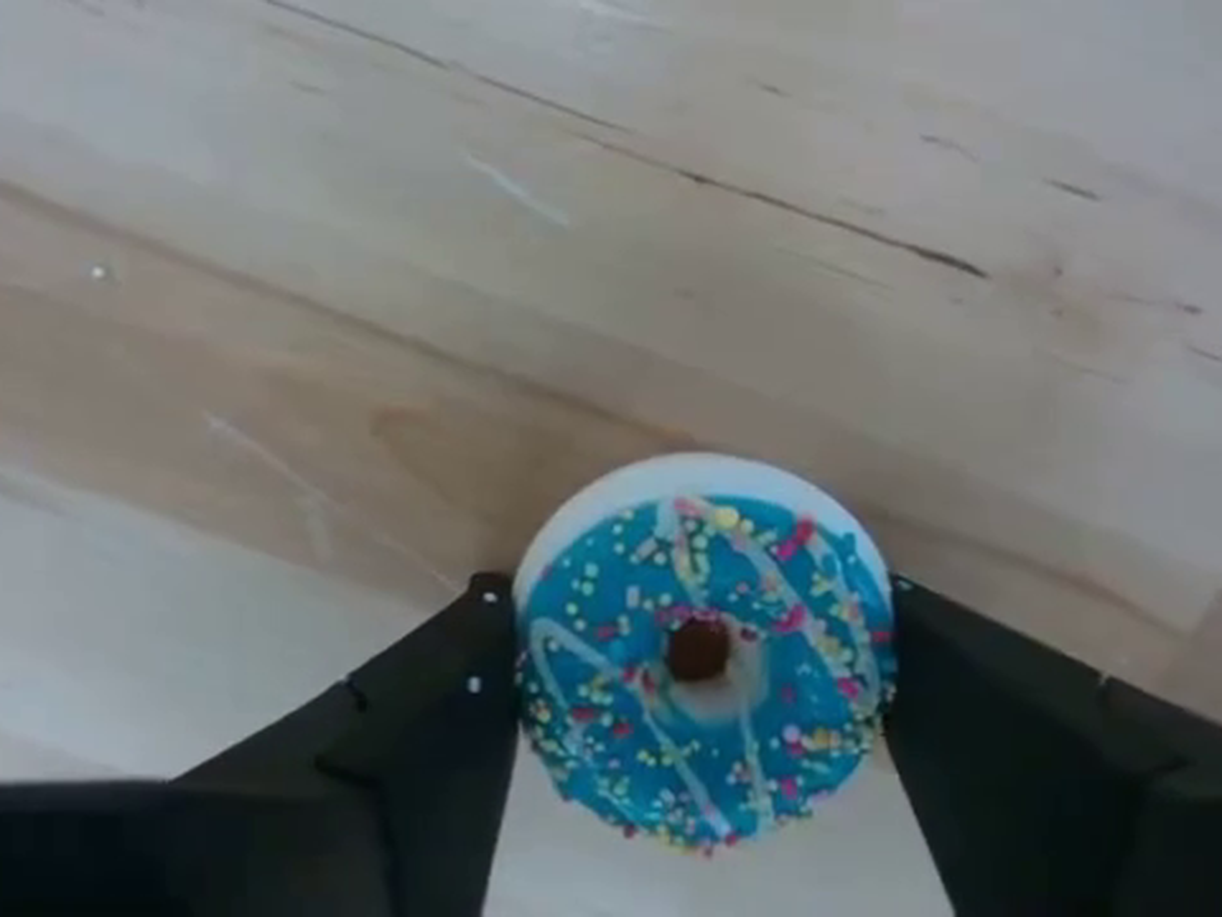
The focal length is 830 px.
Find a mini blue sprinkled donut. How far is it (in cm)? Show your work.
Location: (706, 658)
Edges: (699, 454), (711, 848)
Size in the image = √((711 - 699)² + (848 - 454)²) = 394 px
Physical size ≈ 4.6 cm
Distance = focal length · physical size / size in the image = 830 · 4.6 / 394 = 9.7 cm
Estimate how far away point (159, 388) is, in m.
0.104
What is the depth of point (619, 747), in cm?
9.3
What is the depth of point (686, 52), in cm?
8.9
